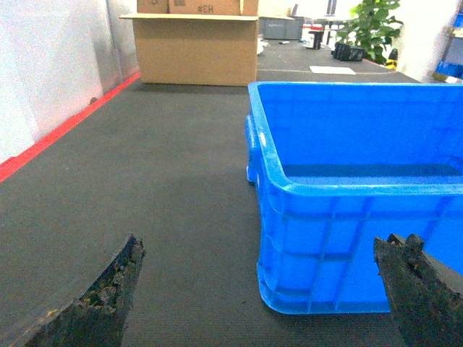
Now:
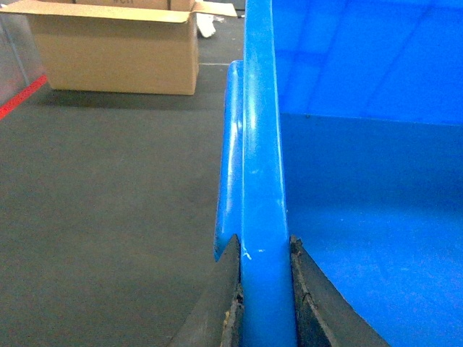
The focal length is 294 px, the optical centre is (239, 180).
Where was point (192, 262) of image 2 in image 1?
hidden
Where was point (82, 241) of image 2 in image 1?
[190, 157]
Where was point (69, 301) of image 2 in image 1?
[191, 182]
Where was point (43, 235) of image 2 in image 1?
[162, 153]
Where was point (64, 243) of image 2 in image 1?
[178, 158]
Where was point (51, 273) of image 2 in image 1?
[174, 170]
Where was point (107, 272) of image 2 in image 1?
[213, 171]
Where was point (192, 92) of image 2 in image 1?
hidden
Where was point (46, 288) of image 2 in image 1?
[173, 176]
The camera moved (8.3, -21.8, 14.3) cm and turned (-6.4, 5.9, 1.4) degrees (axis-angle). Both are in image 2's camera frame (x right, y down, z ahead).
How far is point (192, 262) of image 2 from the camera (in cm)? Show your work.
Same point in image 1: hidden, so can't triangulate
Estimated depth ≈ 45.7 cm
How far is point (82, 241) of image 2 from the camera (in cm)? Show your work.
Same point in image 1: (190, 157)
Lens distortion: small
Without the rotation = (190, 157) rotated by (6.4, -5.9, -1.4) degrees = (156, 124)
Parallax in y = 124 − 241 = -117 px
Pixels from centre = 124 − 180 = -56 px
Depth = (focal length × move down − pixels from centre × move ahead) / parallax = (294 × (-21.8) − (-56) × 14.3) / (-117) = (-6409.2 − (-800.8)) / (-117) = -5608.4 / (-117) = 47.9 cm
